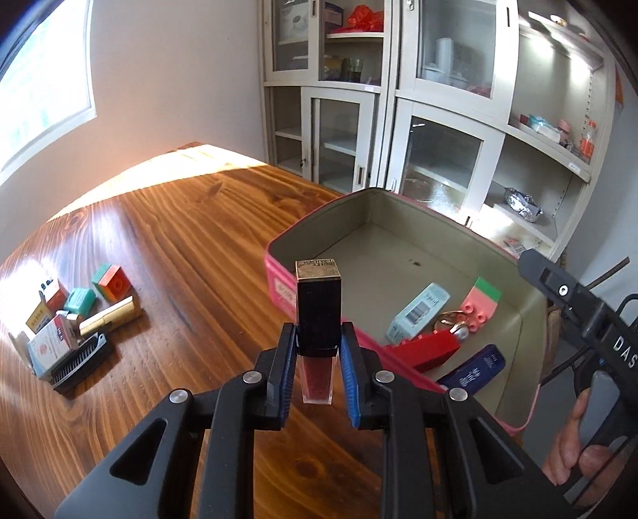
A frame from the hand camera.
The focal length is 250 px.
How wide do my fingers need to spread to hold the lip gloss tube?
2.0 cm
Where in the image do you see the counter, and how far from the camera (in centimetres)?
<180, 247>, 28.5 cm
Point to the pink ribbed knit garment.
I don't see any pink ribbed knit garment in this image.
